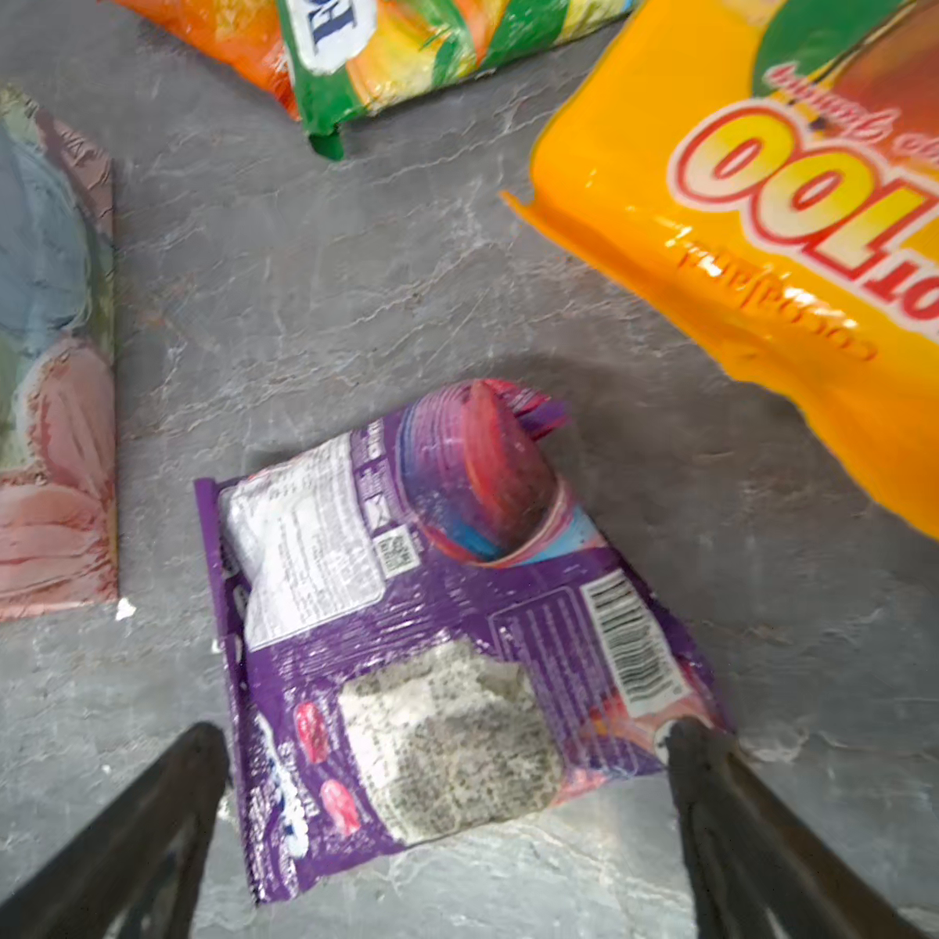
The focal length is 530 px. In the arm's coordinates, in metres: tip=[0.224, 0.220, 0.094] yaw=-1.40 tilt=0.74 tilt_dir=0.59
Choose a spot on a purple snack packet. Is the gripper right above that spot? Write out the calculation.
Purple snack packet: at (460, 670)
Where the gripper would land: (504, 688)
Error right in the image ≈ -0.012 m
Error up in the image ≈ 0.004 m
Image right, in the arm's axes = (cos(yaw), sin(yaw)) = (cos(-1.40), sin(-1.40)) = (0.170, -0.985)
Image up, in the arm's axes = (-sin(yaw), cos(yaw)) = (0.985, 0.170)
Move = error right × image right + error up × image up = -0.012 × (0.170, -0.985) + 0.004 × (0.985, 0.170) = (0.002, 0.013) m
Target = tip + move = (0.224, 0.220) + (0.002, 0.013) = (0.226, 0.233) m
Length of the move = √(0.002² + 0.013²) = 0.013 m
Lined up (within 0.02 m)? 0.013 < 0.02, so yes
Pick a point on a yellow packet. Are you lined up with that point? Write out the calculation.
Yellow packet: at (872, 184)
Where the gripper would land: (504, 688)
Error right in the image ≈ 0.087 m
Error up in the image ≈ 0.103 m
Image right, in the arm's axes = (cos(yaw), sin(yaw)) = (cos(-1.40), sin(-1.40)) = (0.170, -0.985)
Image up, in the arm's axes = (-sin(yaw), cos(yaw)) = (0.985, 0.170)
Move = error right × image right + error up × image up = 0.087 × (0.170, -0.985) + 0.103 × (0.985, 0.170) = (0.116, -0.068) m
Target = tip + move = (0.224, 0.220) + (0.116, -0.068) = (0.340, 0.152) m
Length of the move = √(0.116² + (-0.068)²) = 0.134 m
Lined up (within 0.02 m)? 0.134 ≥ 0.02, so no
